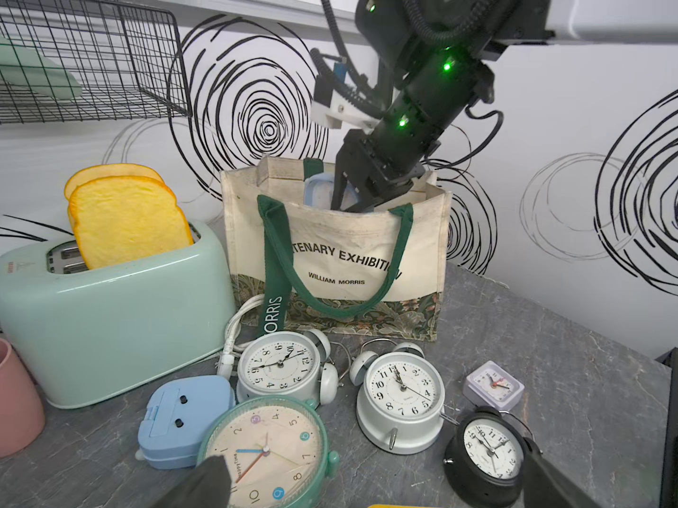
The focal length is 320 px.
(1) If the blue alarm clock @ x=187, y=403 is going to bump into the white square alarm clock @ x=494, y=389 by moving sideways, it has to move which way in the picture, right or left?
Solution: right
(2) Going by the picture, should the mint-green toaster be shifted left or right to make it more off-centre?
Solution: left
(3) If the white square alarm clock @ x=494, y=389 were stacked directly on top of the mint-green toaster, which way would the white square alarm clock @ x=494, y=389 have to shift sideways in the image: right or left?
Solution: left
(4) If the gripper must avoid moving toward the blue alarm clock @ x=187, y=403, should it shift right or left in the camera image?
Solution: right
